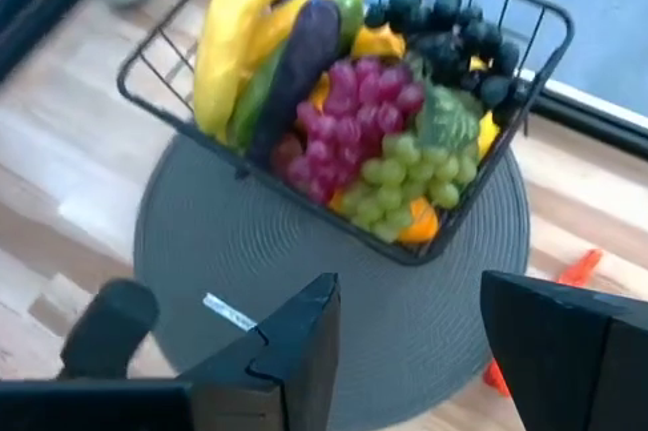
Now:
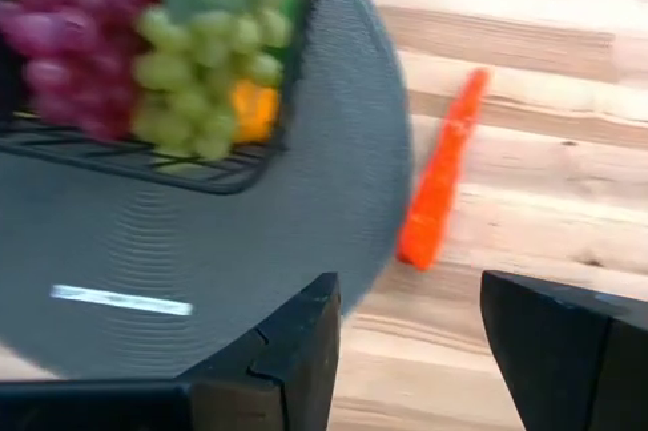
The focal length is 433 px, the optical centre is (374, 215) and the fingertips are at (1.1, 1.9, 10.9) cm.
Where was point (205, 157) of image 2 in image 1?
[380, 238]
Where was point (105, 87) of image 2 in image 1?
[340, 170]
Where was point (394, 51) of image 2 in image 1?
[530, 216]
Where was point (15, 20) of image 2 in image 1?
[314, 116]
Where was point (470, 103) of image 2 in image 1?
[581, 273]
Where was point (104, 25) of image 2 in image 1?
[364, 135]
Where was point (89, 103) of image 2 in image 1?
[326, 175]
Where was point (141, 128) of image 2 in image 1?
[347, 202]
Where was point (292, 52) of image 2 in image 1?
[467, 190]
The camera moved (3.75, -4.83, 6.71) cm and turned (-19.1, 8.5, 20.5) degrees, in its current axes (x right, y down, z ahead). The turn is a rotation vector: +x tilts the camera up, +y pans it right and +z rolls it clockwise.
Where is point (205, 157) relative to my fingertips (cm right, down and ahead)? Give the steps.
In image 1: (380, 238)
Lens distortion: small
With the camera's turn undone = (380, 238) rotated by (19.1, -8.5, -20.5) degrees = (297, 101)
Disparity in x = 297 - 205 = 92 px
Pixels from centre = 297 - 374 = -77 px
Depth = (focal length * move right - pixels from centre * move ahead) / disparity = (433 * 3.75 - (-77) * 6.71) / 92 = (1623.75 - (-516.67)) / 92 = 2140.42 / 92 = 23.3 cm
Right of the camera = (x - centre x) * depth / focal length = (205 - 374) * 23.3 / 433 = -9.1 cm
Down from the camera = (y - centre y) * depth / focal length = (157 - 215) * 23.3 / 433 = -3.1 cm
Offset = (right, down, depth) - fingertips = (-9.1, -3.1, 23.3) - (1.1, 1.9, 10.9) = (-10.2, -5.0, 12.4) cm
Is that point where the fingertips would close? no
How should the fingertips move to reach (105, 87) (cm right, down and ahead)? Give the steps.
In image 1: (340, 170)
Lens distortion: small
With the camera's turn undone = (340, 170) rotated by (19.1, -8.5, -20.5) degrees = (225, 42)
Disparity in x = 225 - 105 = 120 px
Pixels from centre = 225 - 374 = -149 px
Depth = (focal length * move right - pixels from centre * move ahead) / disparity = (433 * 3.75 - (-149) * 6.71) / 120 = (1623.75 - (-999.79)) / 120 = 2623.54 / 120 = 21.9 cm
Right of the camera: about -13.8 cm
Down from the camera: about -6.5 cm
Offset = (right, down, depth) - fingertips = (-13.8, -6.5, 21.9) - (1.1, 1.9, 10.9) = (-14.9, -8.4, 11.0) cm
Is that point where the fingertips would close? no
